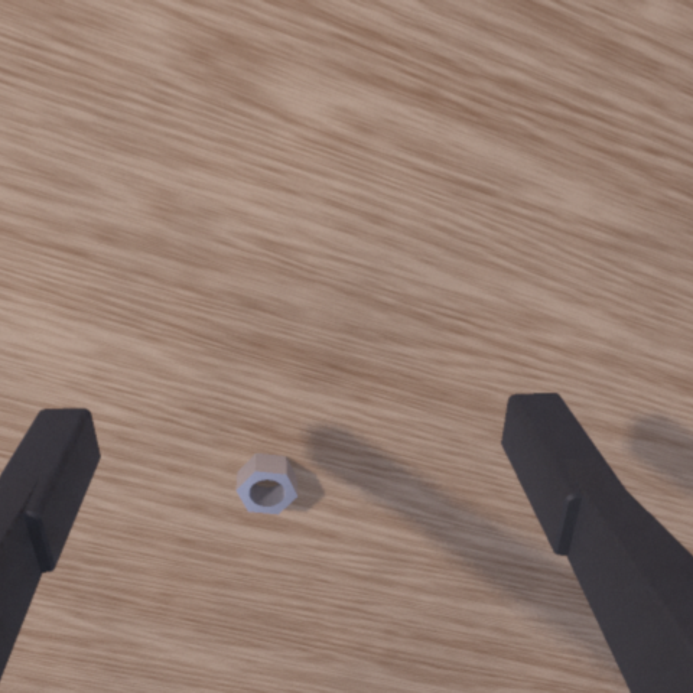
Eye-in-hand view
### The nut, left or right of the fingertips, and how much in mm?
Should be 10 mm to the left.

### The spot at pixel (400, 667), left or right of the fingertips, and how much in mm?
Should be 40 mm to the right.

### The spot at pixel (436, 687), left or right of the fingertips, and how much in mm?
Should be 56 mm to the right.

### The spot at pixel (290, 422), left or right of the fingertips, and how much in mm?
Should be 2 mm to the left.

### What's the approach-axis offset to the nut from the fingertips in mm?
Roughly 49 mm.

